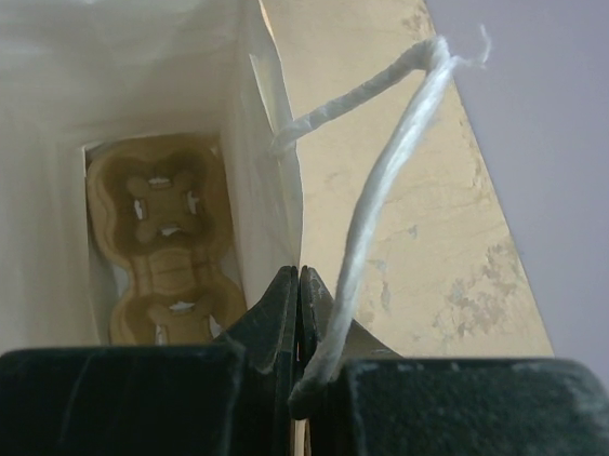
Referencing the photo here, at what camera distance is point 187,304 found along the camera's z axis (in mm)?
346

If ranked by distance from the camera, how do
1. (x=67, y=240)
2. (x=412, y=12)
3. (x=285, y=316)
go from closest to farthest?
(x=285, y=316)
(x=67, y=240)
(x=412, y=12)

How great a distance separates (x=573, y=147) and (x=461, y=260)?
0.652ft

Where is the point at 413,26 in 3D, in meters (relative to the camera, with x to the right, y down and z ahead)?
(0.149, -0.276, 0.576)

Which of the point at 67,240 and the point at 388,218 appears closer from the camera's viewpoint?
the point at 67,240

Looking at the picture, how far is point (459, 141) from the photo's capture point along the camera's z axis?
0.60 metres

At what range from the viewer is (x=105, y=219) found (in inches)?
13.11

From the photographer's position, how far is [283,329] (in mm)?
89

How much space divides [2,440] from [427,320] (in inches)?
22.02

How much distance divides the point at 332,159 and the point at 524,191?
11.85 inches

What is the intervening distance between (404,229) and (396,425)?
1.717ft

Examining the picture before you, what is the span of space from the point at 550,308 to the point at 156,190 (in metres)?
0.60

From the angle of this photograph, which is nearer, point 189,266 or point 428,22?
point 189,266

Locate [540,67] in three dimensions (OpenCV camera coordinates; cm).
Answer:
(28.8, -19.7, 51.4)

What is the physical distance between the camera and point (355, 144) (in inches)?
20.13

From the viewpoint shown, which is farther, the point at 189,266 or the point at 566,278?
the point at 566,278

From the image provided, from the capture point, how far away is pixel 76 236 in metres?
0.33

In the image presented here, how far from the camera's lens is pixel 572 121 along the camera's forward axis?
51.2cm

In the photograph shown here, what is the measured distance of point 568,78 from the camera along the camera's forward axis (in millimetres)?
496

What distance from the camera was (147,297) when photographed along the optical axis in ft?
1.10

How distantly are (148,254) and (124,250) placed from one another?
0.72 inches

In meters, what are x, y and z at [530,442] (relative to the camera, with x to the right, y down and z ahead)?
(0.016, 0.015, 0.029)

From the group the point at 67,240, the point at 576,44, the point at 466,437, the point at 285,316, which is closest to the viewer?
the point at 466,437
